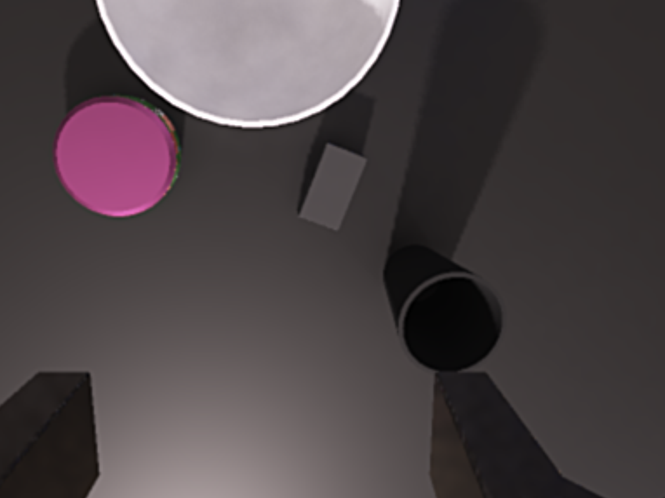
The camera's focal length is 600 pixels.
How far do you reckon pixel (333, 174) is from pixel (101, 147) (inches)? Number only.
7
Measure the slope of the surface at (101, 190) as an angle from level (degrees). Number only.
0
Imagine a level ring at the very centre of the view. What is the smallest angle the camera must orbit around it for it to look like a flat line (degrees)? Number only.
73
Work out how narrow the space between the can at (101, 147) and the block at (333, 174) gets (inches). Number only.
4
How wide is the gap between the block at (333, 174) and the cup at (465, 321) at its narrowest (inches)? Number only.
2
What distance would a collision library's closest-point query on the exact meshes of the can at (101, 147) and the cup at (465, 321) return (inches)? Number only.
7
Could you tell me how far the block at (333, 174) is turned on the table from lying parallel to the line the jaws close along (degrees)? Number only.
69
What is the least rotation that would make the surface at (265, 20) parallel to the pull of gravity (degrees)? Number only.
90
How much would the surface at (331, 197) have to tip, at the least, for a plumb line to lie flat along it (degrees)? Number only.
90
